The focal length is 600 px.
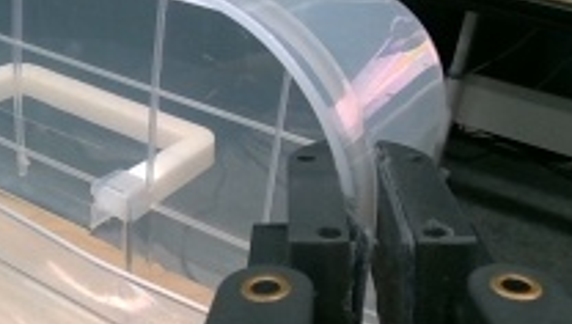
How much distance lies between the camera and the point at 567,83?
1614mm

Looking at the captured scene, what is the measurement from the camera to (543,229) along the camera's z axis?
62.89 inches

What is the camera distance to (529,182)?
70.39 inches

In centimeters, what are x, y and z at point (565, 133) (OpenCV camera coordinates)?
(68.6, -7.1, 144.0)

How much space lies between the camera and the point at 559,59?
5.201 ft

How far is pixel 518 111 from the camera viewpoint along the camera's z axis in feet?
4.813

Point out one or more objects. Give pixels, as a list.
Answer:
- handle (100, 111)

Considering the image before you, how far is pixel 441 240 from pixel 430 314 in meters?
0.010

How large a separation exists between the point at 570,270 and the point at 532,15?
2.800ft

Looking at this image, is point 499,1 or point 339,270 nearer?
point 339,270

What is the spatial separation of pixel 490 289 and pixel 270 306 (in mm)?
26

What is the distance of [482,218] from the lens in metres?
1.624

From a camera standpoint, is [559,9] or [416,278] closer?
[416,278]

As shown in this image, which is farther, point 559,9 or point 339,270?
point 559,9

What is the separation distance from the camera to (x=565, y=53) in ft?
5.160

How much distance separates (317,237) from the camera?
0.082 m

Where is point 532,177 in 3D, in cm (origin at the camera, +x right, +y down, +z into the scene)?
(75.6, 4.6, 180.8)

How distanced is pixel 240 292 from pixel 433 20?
1804mm
